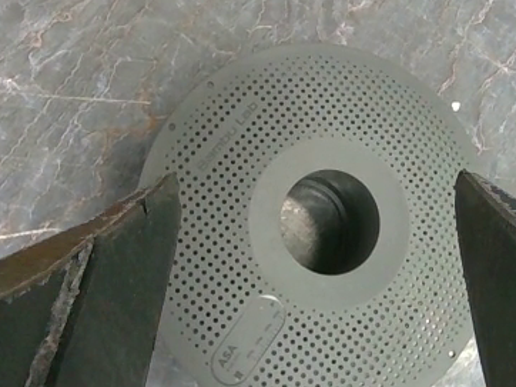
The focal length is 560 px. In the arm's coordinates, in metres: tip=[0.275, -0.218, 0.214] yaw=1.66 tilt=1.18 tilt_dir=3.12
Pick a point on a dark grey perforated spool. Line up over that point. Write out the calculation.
Dark grey perforated spool: at (329, 347)
Going straight down, the gripper lands at: (244, 236)
Offset right in the picture ≈ 0.045 m
Offset up in the picture ≈ -0.052 m
Picture right, in the arm's axes = (cos(yaw), sin(yaw)) = (cos(1.66), sin(1.66)) = (-0.089, 0.996)
Picture up, in the arm's axes = (-sin(yaw), cos(yaw)) = (-0.996, -0.089)
Move = offset right × picture right + offset up × picture up = 0.045 × (-0.089, 0.996) + (-0.052) × (-0.996, -0.089) = (0.048, 0.049) m
Target = tip + move = (0.275, -0.218) + (0.048, 0.049) = (0.323, -0.169) m
Length of the move = √(0.048² + 0.049²) = 0.069 m
Lined up to begin with (within 0.02 m)? 0.069 ≥ 0.02, so no
